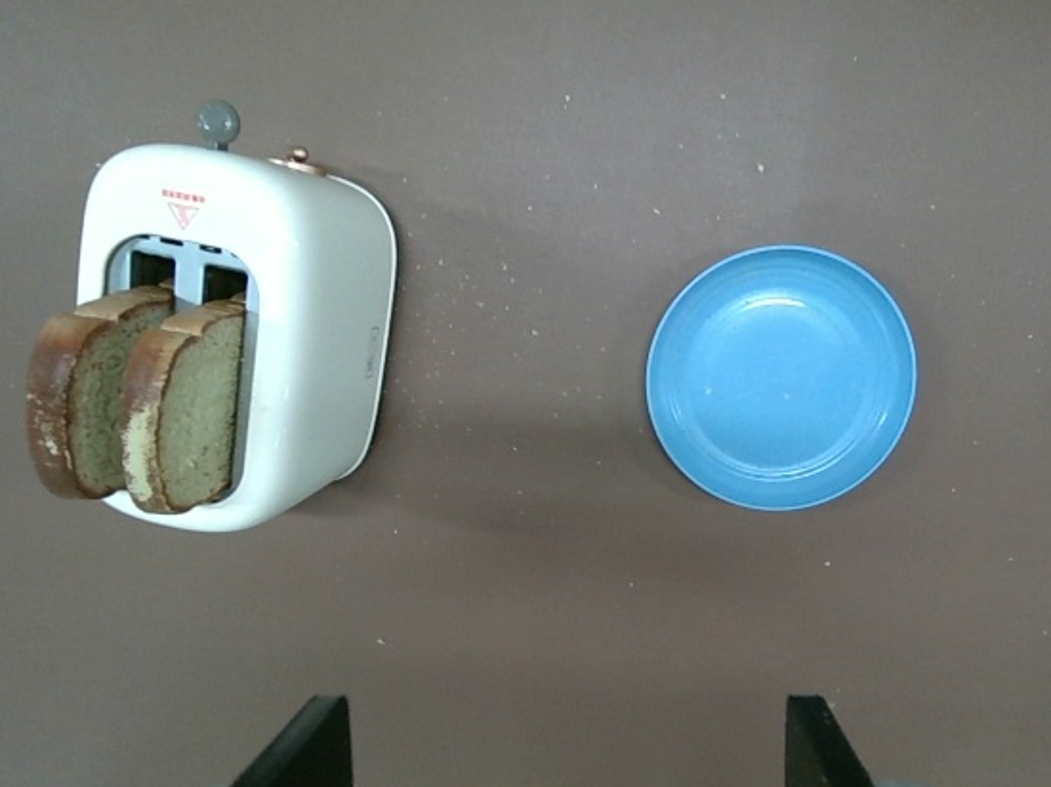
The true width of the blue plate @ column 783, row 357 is 198 millimeters.
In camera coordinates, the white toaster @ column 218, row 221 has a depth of 400 millimeters.
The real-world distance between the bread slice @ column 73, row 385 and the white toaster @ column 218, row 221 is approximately 113 millimeters.
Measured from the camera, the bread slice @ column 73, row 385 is 352 millimeters away.
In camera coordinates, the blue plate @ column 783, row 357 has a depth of 559 millimeters.
